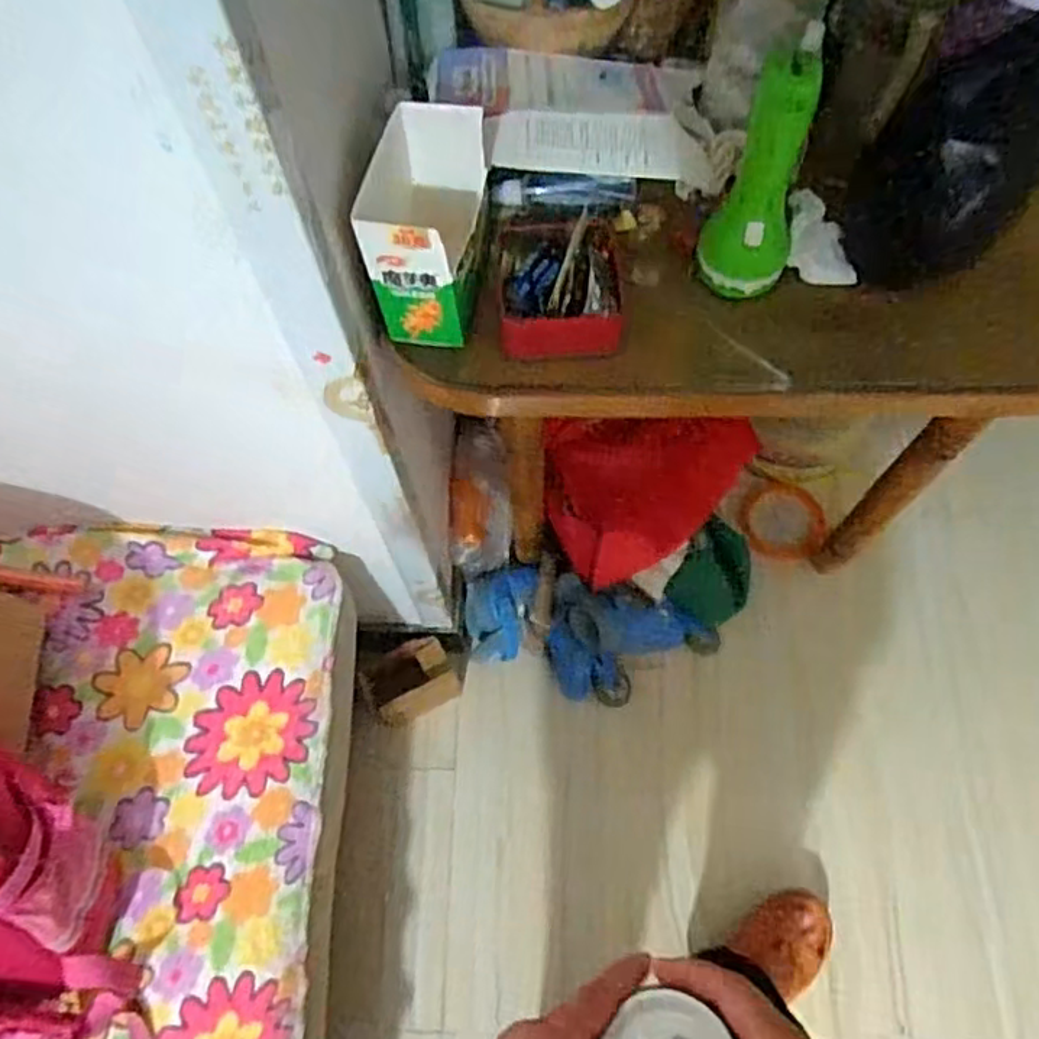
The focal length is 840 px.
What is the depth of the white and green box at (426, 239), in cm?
68.9
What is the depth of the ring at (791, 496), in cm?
139.5
